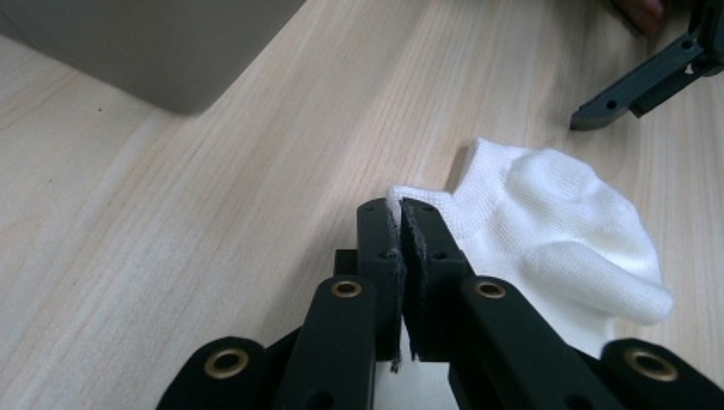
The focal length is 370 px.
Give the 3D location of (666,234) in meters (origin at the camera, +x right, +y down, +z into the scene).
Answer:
(0.116, 0.011, 0.140)

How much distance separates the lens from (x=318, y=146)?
12.7cm

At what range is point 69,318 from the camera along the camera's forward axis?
0.303ft

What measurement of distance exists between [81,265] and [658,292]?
15.9 cm

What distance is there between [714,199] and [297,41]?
0.182 m

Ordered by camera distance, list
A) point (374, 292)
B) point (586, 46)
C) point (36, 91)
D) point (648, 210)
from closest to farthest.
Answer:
1. point (374, 292)
2. point (36, 91)
3. point (648, 210)
4. point (586, 46)

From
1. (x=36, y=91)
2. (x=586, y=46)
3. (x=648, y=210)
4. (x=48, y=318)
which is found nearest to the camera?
(x=48, y=318)

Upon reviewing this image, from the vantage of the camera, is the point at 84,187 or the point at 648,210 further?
the point at 648,210

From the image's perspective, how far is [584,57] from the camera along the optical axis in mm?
175

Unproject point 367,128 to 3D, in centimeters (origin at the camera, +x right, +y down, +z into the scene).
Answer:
(0.2, -2.8, 13.4)

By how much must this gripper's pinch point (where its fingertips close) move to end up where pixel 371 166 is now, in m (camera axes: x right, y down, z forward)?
(-0.006, -0.021, 0.014)

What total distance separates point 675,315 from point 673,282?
0.039 ft

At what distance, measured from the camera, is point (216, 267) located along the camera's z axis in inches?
4.10

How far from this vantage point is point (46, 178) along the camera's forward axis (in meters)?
0.105

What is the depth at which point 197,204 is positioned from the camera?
0.362ft

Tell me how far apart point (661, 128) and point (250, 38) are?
17.8 cm

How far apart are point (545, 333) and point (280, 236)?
0.077 m

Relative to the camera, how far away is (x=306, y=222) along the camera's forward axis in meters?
0.115

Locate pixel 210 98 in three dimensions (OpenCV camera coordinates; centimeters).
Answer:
(-5.0, -3.5, 12.2)

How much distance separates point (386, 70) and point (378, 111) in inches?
0.84

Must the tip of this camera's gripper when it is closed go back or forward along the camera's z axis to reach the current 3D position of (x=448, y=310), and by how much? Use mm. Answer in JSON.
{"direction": "back", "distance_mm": 40}

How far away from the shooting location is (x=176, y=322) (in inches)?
3.80

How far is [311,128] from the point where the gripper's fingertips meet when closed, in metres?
0.046

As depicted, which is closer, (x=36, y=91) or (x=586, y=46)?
(x=36, y=91)

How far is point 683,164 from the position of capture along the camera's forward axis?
158 millimetres

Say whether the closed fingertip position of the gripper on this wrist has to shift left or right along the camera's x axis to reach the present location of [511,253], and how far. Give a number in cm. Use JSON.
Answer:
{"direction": "right", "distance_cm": 3.6}

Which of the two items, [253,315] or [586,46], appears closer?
[253,315]
